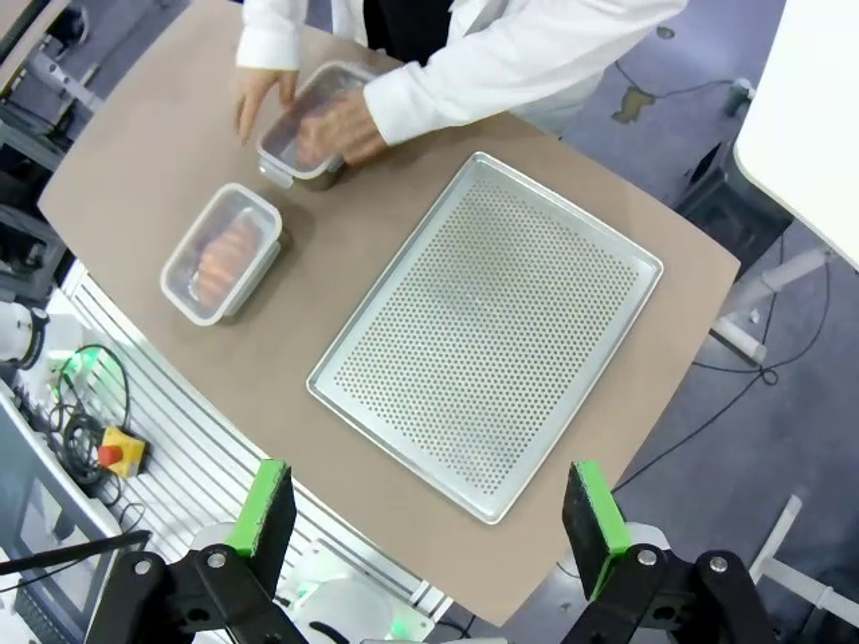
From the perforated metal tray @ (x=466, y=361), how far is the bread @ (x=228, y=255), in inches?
14.6 inches.
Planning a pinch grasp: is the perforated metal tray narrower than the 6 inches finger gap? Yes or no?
No.
